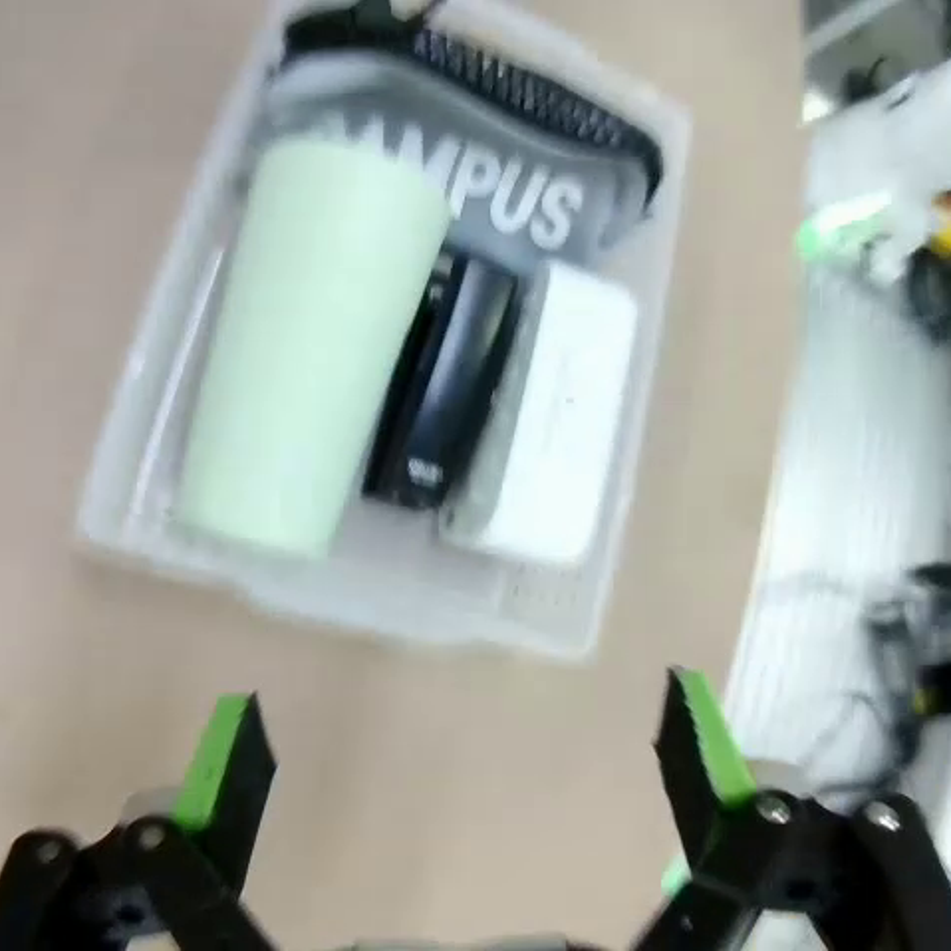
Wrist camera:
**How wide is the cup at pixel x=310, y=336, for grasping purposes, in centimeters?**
approximately 7.5 cm

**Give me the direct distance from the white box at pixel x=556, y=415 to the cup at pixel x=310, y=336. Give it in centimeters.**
approximately 11.6 cm

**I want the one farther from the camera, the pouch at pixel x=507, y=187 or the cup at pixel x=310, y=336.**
the pouch

